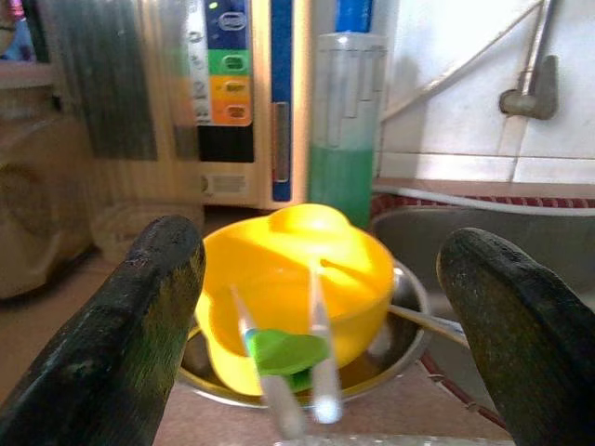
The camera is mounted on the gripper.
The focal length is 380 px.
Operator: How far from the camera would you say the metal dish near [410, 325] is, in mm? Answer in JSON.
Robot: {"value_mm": 203}
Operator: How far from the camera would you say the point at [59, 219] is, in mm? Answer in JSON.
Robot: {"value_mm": 257}
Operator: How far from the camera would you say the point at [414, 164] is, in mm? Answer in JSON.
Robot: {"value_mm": 516}
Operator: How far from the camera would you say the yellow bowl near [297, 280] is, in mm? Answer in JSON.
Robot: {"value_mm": 246}
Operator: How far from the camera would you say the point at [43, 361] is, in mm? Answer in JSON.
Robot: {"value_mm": 55}
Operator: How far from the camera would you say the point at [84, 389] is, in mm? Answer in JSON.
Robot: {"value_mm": 51}
